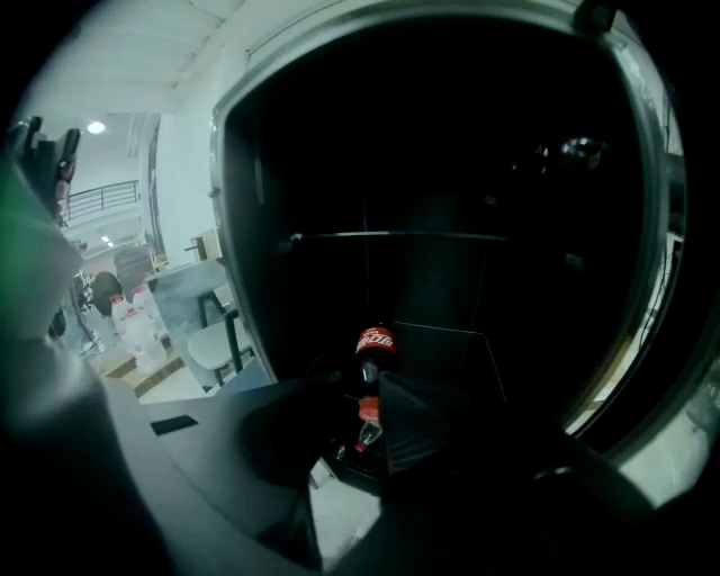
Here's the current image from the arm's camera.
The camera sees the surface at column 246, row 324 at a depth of 17 centimeters.
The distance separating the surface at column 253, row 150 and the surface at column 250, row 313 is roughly 18 centimeters.
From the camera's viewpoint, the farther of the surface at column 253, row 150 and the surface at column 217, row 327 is the surface at column 217, row 327.
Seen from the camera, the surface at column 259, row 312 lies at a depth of 17 centimeters.
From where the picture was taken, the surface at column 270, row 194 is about 16 centimeters away.
